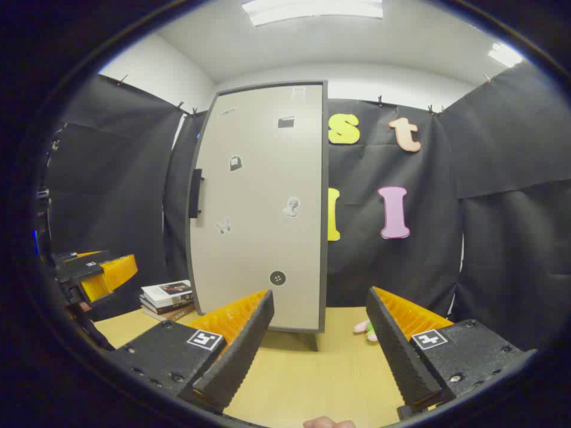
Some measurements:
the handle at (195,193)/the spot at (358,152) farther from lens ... the spot at (358,152)
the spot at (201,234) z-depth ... 49cm
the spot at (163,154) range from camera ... 113cm
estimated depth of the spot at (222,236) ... 48cm
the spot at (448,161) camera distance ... 77cm
